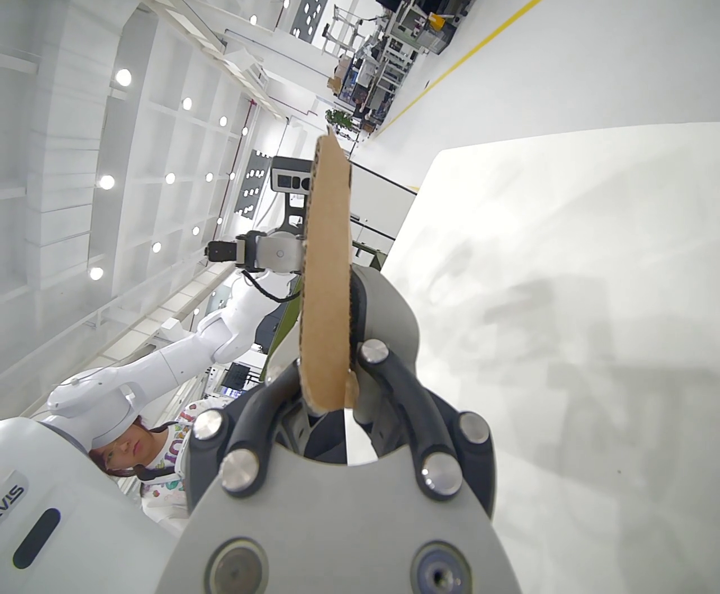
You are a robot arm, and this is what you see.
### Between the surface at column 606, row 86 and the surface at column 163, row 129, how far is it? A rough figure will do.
Around 579 cm

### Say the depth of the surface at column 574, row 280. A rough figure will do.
Around 20 cm

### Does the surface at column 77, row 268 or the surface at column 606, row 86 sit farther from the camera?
The surface at column 77, row 268

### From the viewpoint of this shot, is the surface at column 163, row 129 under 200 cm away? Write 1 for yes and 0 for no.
0

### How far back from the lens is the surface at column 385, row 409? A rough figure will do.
Around 8 cm

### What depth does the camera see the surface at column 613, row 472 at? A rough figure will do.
Around 14 cm

